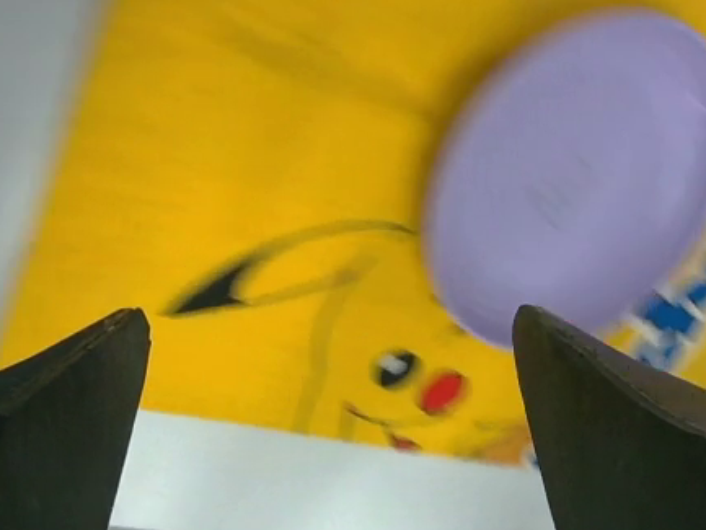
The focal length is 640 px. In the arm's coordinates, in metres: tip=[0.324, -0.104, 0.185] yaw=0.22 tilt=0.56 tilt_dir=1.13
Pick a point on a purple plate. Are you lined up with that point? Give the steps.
Purple plate: at (586, 168)
Spot straight below the gripper: (202, 141)
Offset right in the picture ≈ 0.208 m
Offset up in the picture ≈ -0.033 m
Picture right, in the arm's axes = (cos(yaw), sin(yaw)) = (cos(0.22), sin(0.22)) = (0.976, 0.218)
Picture up, in the arm's axes = (-sin(yaw), cos(yaw)) = (-0.218, 0.976)
Move = offset right × picture right + offset up × picture up = 0.208 × (0.976, 0.218) + (-0.033) × (-0.218, 0.976) = (0.210, 0.013) m
Target = tip + move = (0.324, -0.104) + (0.210, 0.013) = (0.534, -0.091) m
Length of the move = √(0.210² + 0.013²) = 0.210 m
Lined up (within 0.02 m)? 0.210 ≥ 0.02, so no
